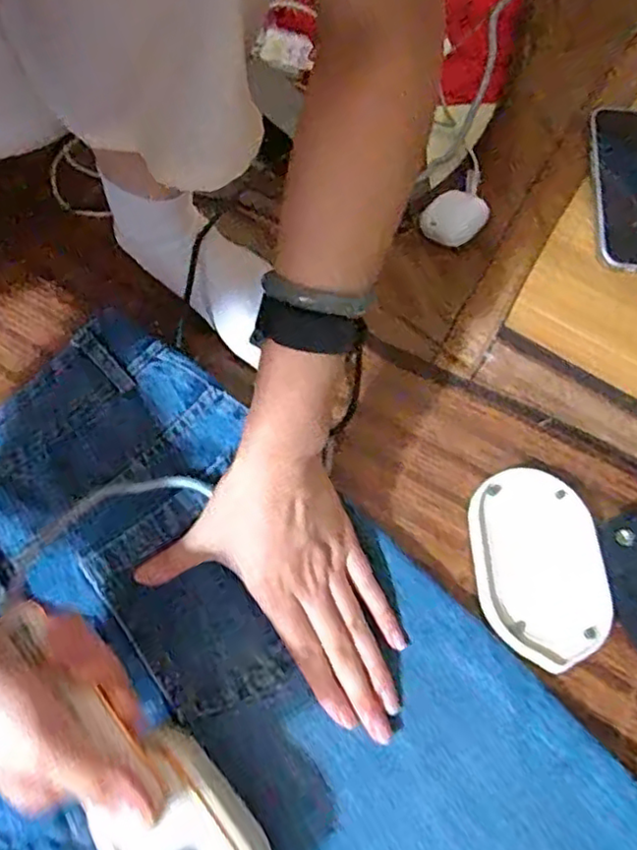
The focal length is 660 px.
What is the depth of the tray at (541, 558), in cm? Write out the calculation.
Opposite edges: (516, 466), (562, 674)
Actual span ~ 14.7 cm
Span in the image = sqrt((562 - 516)**2 + (674 - 466)**2) = 213 px
Distance = focal length * actual span / span in the image = 660 * 14.7 / 213 = 45.5 cm
